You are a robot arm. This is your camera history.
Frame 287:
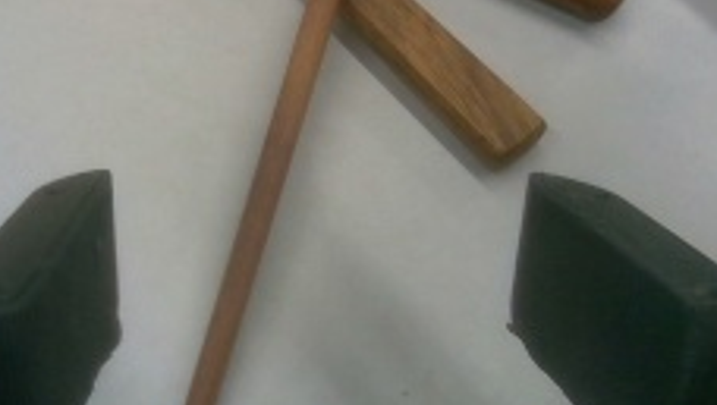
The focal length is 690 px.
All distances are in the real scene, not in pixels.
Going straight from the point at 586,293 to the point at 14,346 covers 66 mm.
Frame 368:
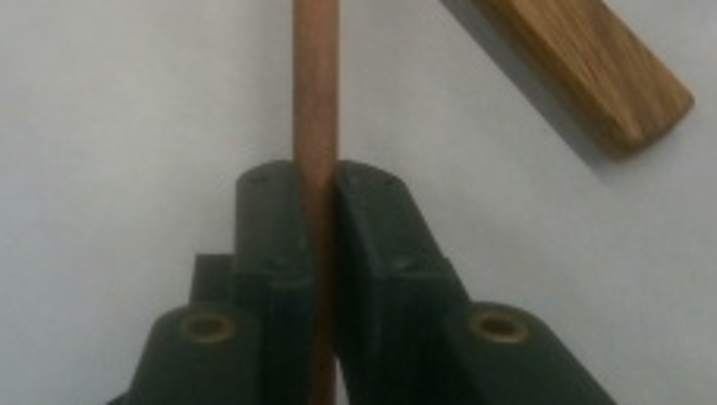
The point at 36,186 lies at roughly 116 mm from the camera.
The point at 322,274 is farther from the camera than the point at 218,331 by 25 mm.
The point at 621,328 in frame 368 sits 124 mm from the camera.
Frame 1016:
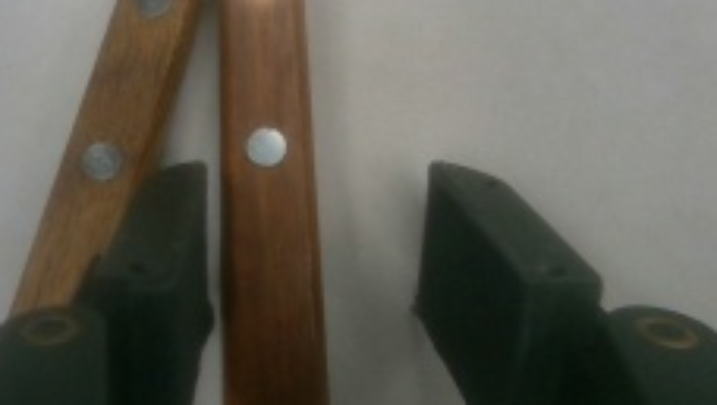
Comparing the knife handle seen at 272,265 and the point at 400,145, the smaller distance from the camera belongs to the knife handle seen at 272,265.
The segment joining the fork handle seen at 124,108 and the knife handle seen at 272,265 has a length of 30 mm.
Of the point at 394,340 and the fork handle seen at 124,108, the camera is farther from the point at 394,340.
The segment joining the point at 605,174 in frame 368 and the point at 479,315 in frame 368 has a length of 65 mm.
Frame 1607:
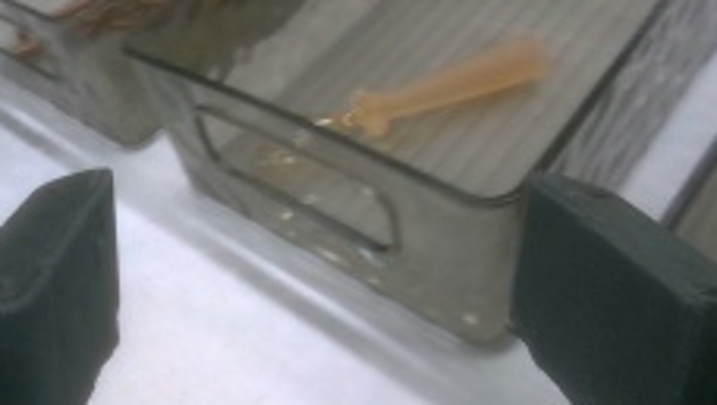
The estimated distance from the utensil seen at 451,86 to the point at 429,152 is 29 mm.
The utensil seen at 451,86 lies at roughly 287 mm from the camera.
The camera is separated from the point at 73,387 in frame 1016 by 56 mm.
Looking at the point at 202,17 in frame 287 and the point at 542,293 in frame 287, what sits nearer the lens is the point at 542,293 in frame 287.
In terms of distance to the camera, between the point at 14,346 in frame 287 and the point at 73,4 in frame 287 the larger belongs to the point at 73,4 in frame 287.
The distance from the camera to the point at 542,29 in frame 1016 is 121 mm.
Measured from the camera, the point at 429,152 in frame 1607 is 284 mm away.
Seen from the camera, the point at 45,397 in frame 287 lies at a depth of 69 mm.
